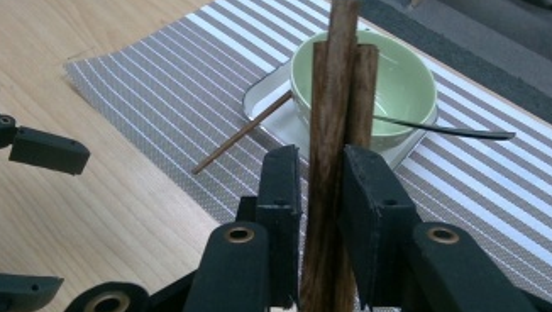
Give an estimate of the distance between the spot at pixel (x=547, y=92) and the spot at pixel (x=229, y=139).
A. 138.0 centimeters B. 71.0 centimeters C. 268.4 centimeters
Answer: A
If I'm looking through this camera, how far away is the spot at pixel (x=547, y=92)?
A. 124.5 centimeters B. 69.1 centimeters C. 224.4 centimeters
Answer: A
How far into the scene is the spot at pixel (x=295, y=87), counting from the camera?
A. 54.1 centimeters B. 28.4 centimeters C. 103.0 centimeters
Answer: B
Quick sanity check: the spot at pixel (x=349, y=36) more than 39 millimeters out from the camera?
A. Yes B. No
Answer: A
